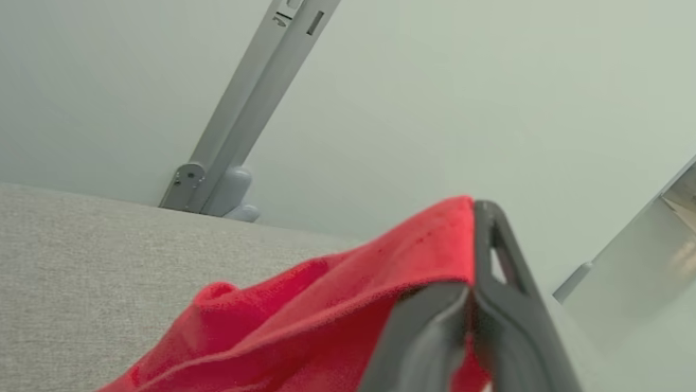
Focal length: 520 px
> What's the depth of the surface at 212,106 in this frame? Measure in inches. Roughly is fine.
About 28 in.
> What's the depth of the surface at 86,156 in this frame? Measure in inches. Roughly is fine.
About 28 in.
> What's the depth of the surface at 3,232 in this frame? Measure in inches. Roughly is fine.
About 14 in.
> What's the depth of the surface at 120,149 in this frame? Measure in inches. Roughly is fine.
About 28 in.
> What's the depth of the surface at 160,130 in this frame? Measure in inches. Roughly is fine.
About 28 in.
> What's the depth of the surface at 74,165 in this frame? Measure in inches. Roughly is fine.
About 28 in.
